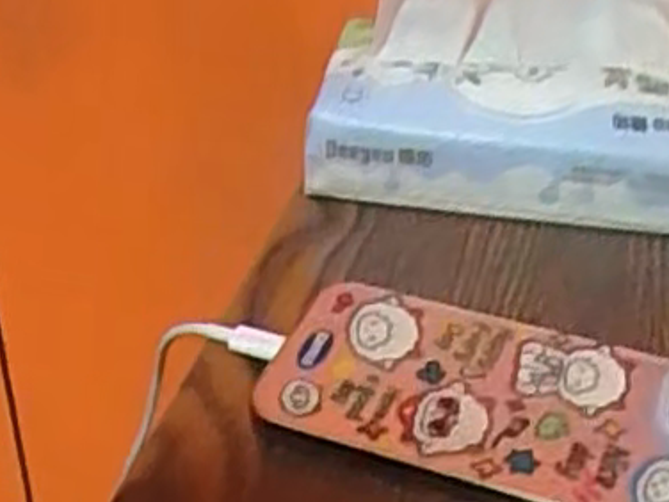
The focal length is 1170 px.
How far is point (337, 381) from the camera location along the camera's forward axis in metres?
0.343

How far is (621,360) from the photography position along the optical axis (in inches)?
13.79

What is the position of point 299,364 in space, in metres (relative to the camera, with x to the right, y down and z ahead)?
(-0.010, 0.033, 0.348)

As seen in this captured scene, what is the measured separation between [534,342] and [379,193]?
9.4 cm

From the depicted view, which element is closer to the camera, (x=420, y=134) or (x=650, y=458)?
(x=650, y=458)

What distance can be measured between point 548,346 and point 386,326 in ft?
0.156

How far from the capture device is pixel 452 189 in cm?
41.7

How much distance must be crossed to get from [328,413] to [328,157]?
0.114m

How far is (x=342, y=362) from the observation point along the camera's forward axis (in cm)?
34.8

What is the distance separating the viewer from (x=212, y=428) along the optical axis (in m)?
0.341

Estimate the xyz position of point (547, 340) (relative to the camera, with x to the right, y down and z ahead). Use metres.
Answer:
(0.062, 0.027, 0.355)

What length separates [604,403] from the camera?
0.336m

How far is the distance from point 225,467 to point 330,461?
30 mm

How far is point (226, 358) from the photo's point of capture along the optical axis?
0.365 m

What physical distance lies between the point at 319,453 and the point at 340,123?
13.3 cm

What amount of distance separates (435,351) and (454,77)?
4.25 inches

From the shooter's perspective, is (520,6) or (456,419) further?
(520,6)

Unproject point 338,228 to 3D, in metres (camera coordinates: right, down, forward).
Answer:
(0.001, -0.008, 0.407)

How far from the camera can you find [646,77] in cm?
41.0

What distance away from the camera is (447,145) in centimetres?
40.6

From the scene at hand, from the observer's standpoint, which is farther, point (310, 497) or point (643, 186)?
point (643, 186)
